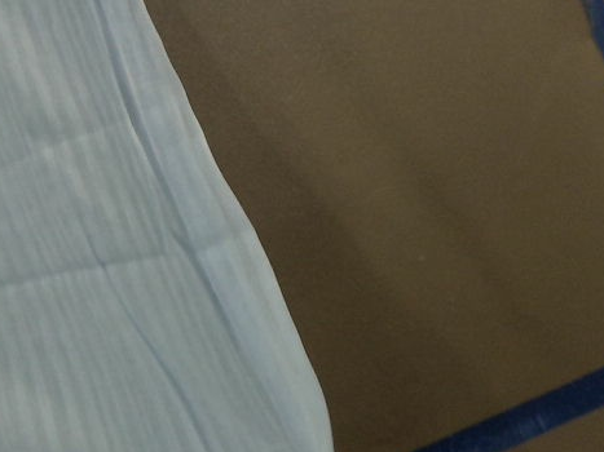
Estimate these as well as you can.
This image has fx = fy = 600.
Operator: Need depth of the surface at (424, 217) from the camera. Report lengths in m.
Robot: The depth is 0.190m.
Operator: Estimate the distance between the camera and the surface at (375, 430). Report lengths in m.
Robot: Estimated at 0.182m.
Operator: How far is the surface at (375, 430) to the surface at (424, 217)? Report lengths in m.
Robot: The distance is about 0.066m.
